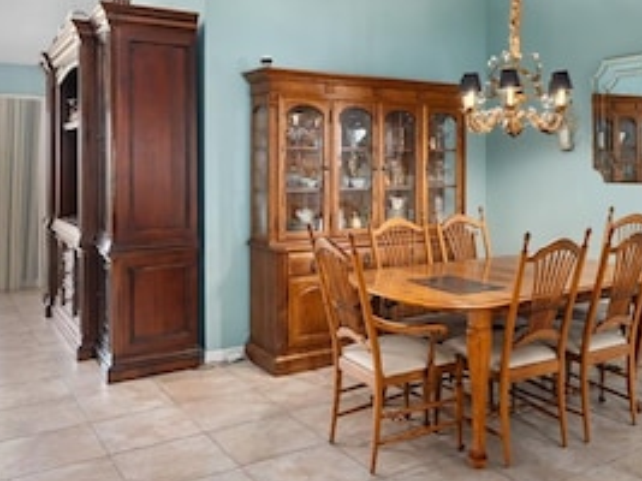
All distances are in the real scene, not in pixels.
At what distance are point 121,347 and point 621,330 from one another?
3.00m

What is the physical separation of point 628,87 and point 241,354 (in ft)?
10.6

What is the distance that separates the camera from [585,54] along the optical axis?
15.5 ft

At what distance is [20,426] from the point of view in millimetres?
3867

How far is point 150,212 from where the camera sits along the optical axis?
4544 mm

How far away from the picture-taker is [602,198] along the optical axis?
4.68 m

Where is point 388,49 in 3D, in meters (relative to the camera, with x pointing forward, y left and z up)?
(5.17, -0.54, 1.50)

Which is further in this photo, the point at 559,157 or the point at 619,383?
the point at 559,157

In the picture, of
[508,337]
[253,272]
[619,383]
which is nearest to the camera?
[508,337]

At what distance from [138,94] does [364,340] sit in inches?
89.7

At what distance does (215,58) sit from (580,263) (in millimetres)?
2757

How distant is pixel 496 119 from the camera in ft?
11.8

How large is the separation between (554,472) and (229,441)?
1.54 metres

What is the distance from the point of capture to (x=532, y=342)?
327cm

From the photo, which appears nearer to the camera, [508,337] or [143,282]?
[508,337]

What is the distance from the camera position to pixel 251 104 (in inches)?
184

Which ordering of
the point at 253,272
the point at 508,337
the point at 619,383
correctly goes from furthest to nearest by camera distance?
the point at 253,272, the point at 619,383, the point at 508,337

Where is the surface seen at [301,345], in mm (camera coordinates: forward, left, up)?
(4536, 98, -655)

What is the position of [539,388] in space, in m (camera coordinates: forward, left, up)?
(3.98, -1.30, -0.86)

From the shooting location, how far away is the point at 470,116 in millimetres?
3679

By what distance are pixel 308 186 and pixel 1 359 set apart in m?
2.48

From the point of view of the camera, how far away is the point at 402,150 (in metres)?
4.96

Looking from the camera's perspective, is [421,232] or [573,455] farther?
[421,232]
